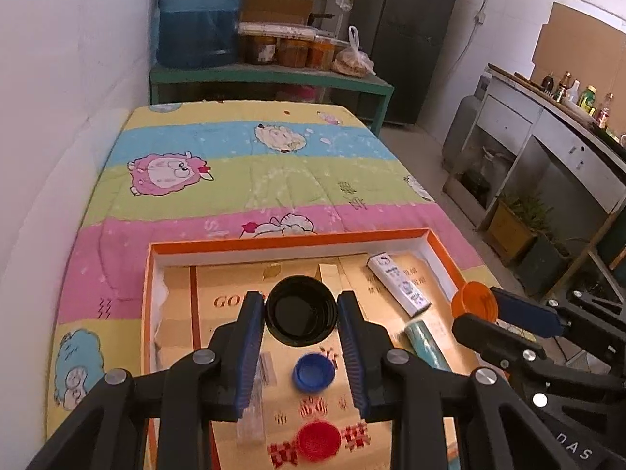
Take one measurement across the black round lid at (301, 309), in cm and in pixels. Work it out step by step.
True span ≈ 3.1 cm
Opposite edges: (301, 275), (301, 347)
Span in the image = 347 − 275 = 72 px
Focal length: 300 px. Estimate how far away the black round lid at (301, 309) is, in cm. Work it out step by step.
Distance = focal length × true span / span in the image = 300 × 3.1 / 72 = 12.9 cm
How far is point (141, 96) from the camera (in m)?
0.631
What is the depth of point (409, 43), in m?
1.662
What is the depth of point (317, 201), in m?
0.378
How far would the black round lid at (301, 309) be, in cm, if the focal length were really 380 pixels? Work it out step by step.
Distance = focal length × true span / span in the image = 380 × 3.1 / 72 = 16.4 cm
